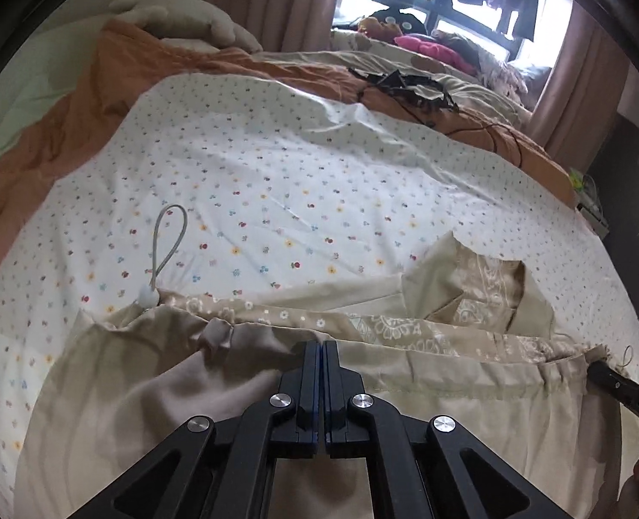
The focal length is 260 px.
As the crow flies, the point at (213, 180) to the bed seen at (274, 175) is 7.4 centimeters.
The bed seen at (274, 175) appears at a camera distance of 31.1 centimeters.
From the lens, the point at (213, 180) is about 28.8 centimeters away.
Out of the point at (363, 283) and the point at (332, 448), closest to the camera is the point at (332, 448).
